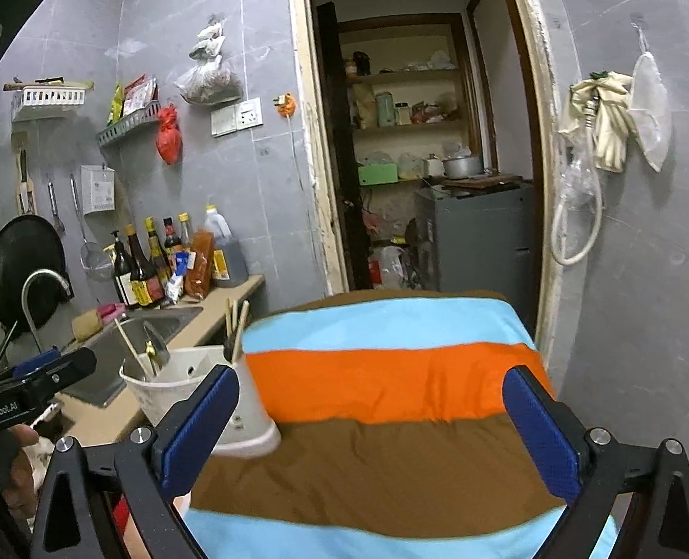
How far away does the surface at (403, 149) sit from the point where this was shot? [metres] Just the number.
2.042
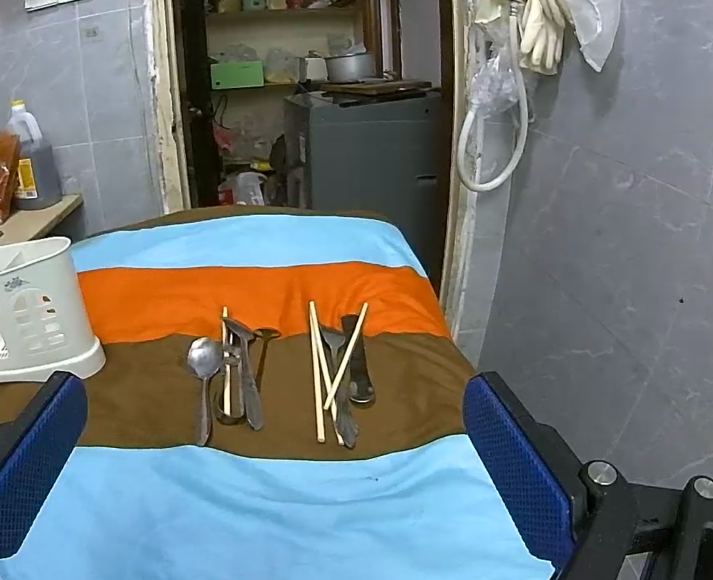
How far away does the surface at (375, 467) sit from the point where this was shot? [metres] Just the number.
0.305
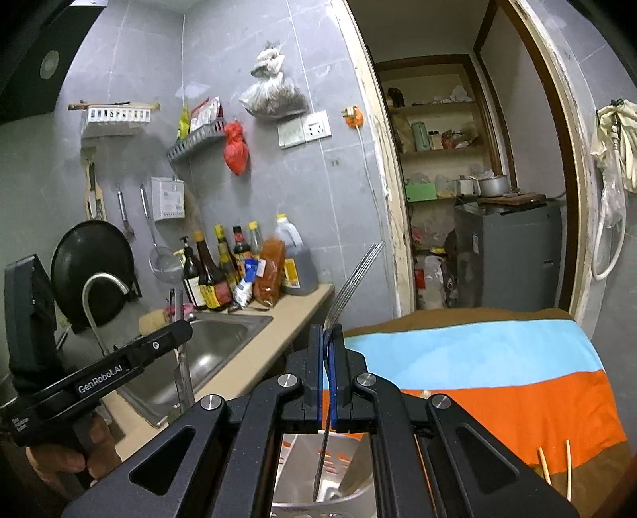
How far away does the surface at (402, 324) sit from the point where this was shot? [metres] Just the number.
0.469
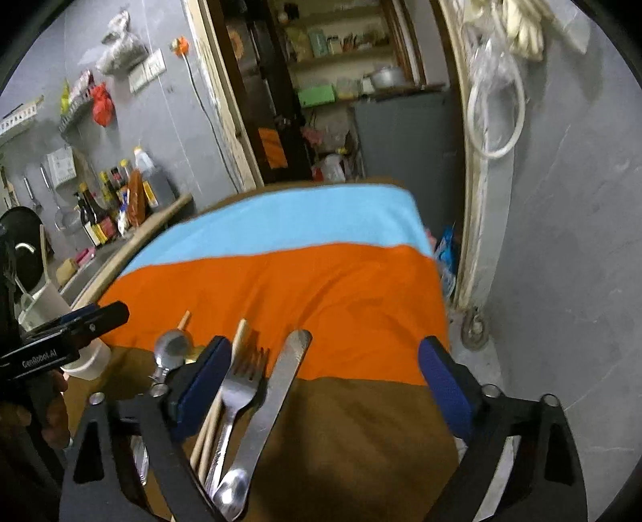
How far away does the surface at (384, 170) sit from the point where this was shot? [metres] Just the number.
0.980
